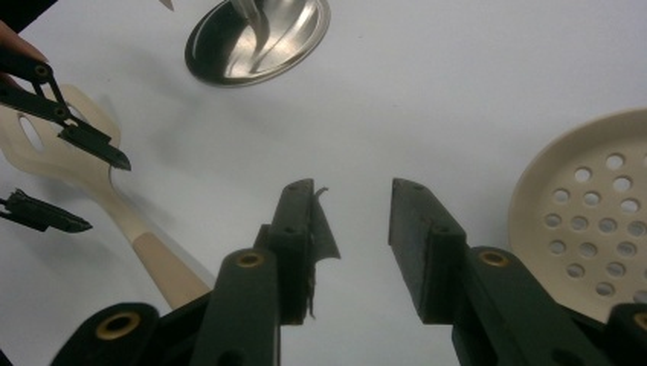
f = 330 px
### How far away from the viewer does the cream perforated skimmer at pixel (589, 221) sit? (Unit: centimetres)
15.5

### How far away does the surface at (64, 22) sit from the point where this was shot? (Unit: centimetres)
41.0

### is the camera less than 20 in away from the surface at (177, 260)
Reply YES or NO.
YES

